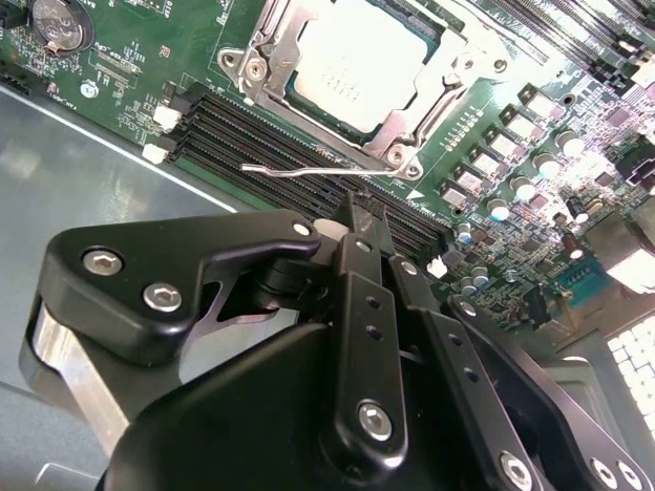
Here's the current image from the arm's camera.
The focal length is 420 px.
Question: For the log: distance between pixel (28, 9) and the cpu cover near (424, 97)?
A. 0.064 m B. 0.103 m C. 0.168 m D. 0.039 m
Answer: C. 0.168 m

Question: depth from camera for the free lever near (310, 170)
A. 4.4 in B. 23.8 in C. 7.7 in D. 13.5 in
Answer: C. 7.7 in

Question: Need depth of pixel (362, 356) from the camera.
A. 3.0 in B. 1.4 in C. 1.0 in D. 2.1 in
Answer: A. 3.0 in

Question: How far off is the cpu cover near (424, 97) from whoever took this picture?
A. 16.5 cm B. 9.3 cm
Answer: A. 16.5 cm

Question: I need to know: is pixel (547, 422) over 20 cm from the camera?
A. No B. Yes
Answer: A. No

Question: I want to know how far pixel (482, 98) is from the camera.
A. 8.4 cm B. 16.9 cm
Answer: B. 16.9 cm

